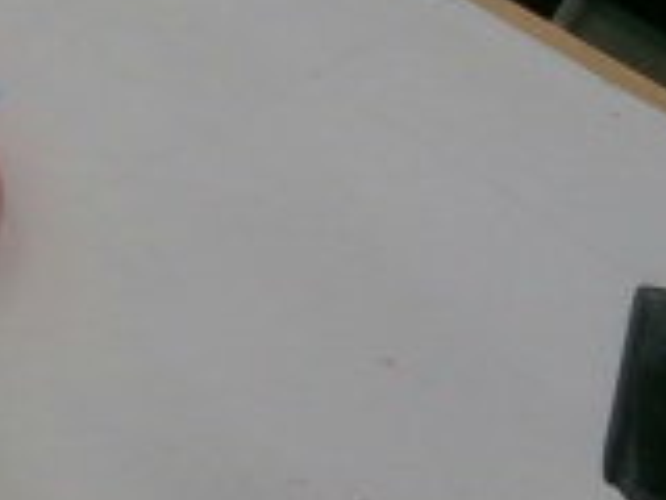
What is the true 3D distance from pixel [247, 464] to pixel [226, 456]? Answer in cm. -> 0.5 centimeters.
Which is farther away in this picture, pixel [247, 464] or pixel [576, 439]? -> Pixel [576, 439].
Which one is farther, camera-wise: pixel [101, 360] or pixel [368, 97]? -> Pixel [368, 97].
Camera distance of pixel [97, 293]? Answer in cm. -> 20.2 centimeters.
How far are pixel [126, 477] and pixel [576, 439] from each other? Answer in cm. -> 11.9 centimeters.
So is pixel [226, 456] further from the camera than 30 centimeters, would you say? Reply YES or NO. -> NO.
